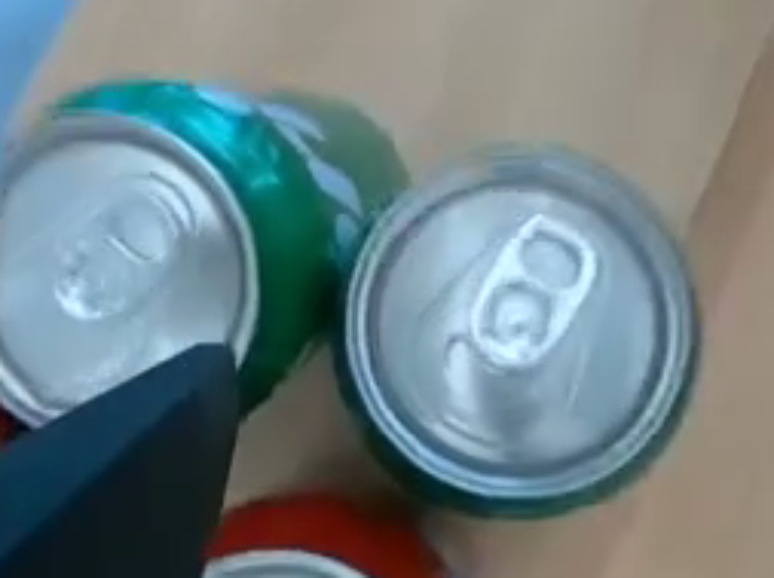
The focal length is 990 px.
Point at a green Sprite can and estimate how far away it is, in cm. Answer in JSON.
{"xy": [521, 328], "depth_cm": 15.7}
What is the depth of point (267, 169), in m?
0.170
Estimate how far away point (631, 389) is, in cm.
15.6
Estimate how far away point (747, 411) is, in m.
0.416
